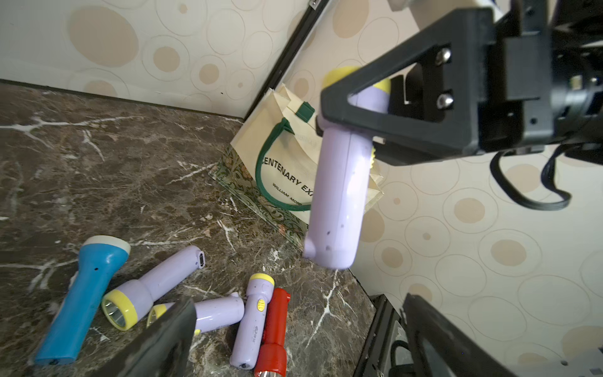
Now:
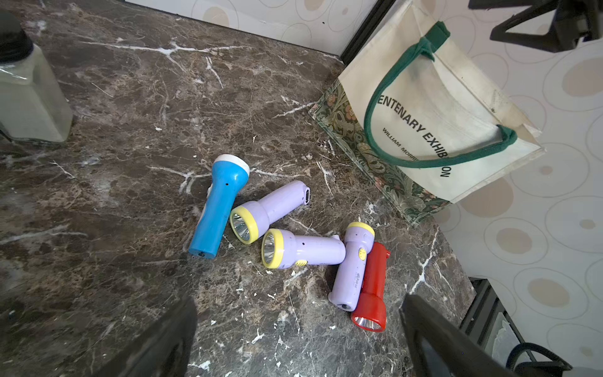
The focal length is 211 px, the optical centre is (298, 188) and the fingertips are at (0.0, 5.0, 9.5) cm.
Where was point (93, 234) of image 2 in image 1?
out of view
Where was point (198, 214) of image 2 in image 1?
[56, 311]
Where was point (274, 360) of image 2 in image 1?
out of view
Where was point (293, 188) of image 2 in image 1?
[184, 255]
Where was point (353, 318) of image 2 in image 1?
[257, 373]
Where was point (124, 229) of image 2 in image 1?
out of view
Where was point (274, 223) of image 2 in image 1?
[164, 297]
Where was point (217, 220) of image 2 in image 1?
[80, 314]
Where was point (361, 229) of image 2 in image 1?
[259, 280]
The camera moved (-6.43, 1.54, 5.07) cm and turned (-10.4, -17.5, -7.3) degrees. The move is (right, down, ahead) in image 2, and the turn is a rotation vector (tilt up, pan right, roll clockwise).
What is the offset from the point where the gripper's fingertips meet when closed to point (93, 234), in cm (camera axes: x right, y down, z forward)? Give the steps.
Same point in image 1: out of view, so can't triangulate
Estimated depth: about 20.9 cm
Right of the camera: about -20.4 cm
Down from the camera: about 4.3 cm
From the fingertips = (right, down, depth) - fingertips = (-20.4, 4.3, 20.9) - (0.0, 5.0, 9.5) = (-20.4, -0.7, 11.4) cm
If I closed now, would that point be between the fingertips? no
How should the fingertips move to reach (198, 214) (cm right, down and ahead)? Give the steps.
Same point in image 1: (56, 311)
Lens distortion: small
Without the rotation = (56, 311) rotated by (10.4, 17.5, 7.3) degrees = (171, 224)
Parallax in x = 171 - 198 = -27 px
Pixels from centre = 171 - 298 = -127 px
Depth = (focal length * move right - pixels from centre * move ahead) / parallax = (211 * (-6.43) - (-127) * 5.07) / (-27) = (-1356.73 - (-643.89)) / (-27) = -712.84 / (-27) = 26.4 cm
Right of the camera: about -12.6 cm
Down from the camera: about 3.1 cm
From the fingertips = (right, down, depth) - fingertips = (-12.6, 3.1, 26.4) - (0.0, 5.0, 9.5) = (-12.6, -1.9, 16.9) cm
If I closed now, would that point be between the fingertips? no
